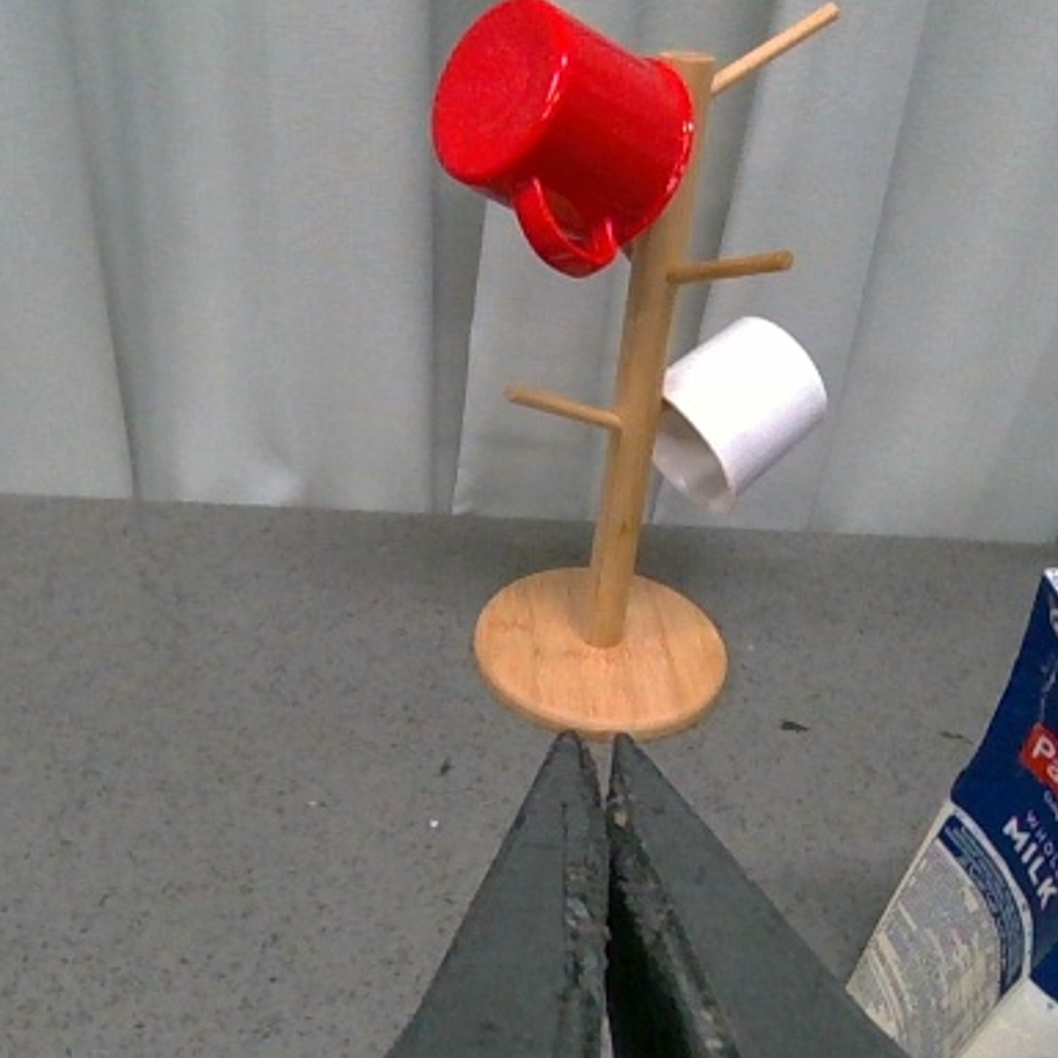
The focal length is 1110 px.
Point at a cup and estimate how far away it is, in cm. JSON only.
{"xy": [563, 125], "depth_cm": 36.8}
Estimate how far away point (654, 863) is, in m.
0.080
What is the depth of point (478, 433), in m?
0.654
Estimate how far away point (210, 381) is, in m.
0.640
